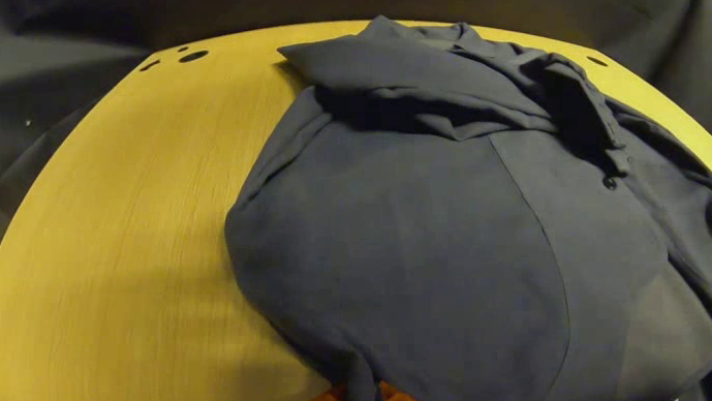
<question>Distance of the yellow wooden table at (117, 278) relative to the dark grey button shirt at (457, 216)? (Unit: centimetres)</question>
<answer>22.9 centimetres</answer>
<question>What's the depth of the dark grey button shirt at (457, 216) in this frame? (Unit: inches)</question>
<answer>7.9 inches</answer>
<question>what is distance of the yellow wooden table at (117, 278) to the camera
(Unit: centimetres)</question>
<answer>17.3 centimetres</answer>
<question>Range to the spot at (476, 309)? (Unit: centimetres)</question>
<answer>15.4 centimetres</answer>
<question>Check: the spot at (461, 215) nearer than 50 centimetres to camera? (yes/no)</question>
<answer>Yes</answer>
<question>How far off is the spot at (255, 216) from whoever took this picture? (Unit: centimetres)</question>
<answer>20.7 centimetres</answer>
